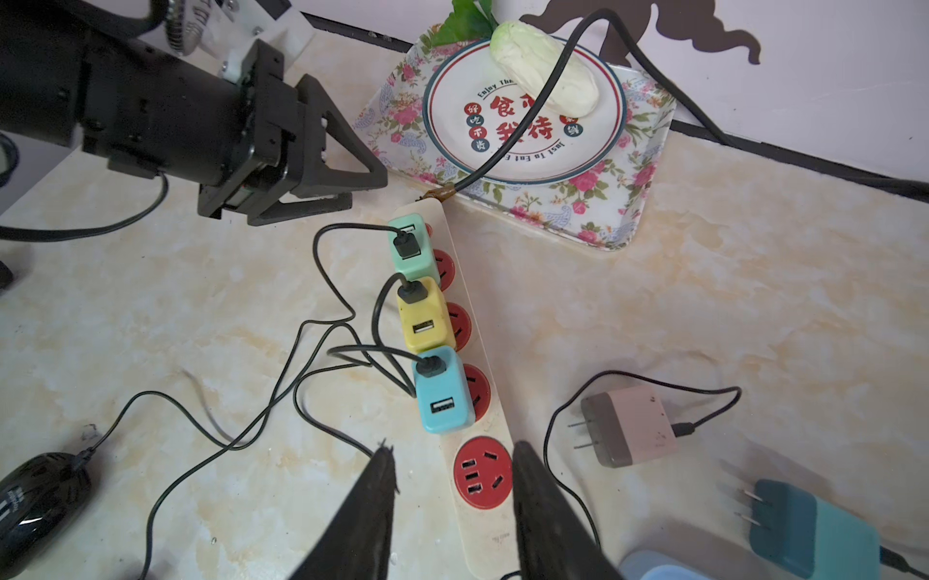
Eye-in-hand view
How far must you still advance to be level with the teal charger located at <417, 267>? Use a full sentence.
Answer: The along-axis distance from the fingertips to the teal charger located at <417, 267> works out to 5.0 inches.
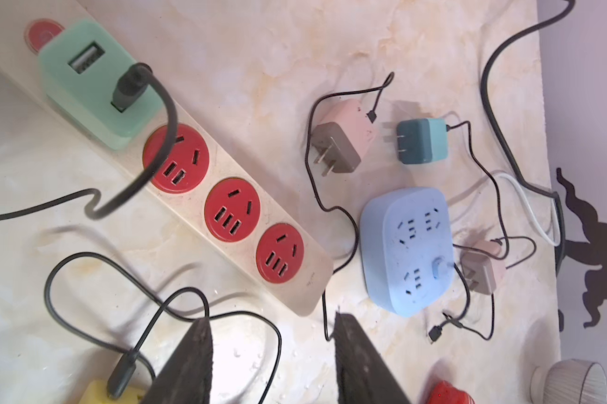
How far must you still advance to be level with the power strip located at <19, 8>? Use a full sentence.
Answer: The along-axis distance from the fingertips to the power strip located at <19, 8> works out to 3.8 inches.
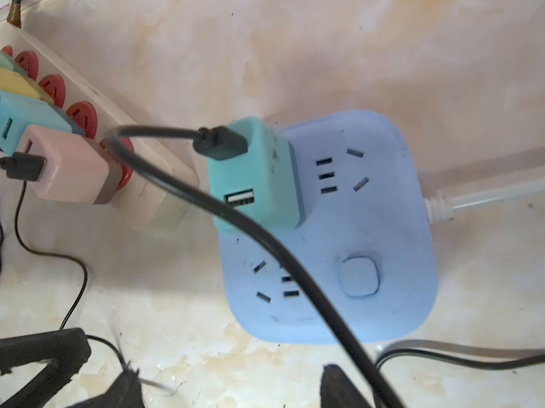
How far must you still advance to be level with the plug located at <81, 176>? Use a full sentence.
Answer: The along-axis distance from the fingertips to the plug located at <81, 176> works out to 4.4 inches.
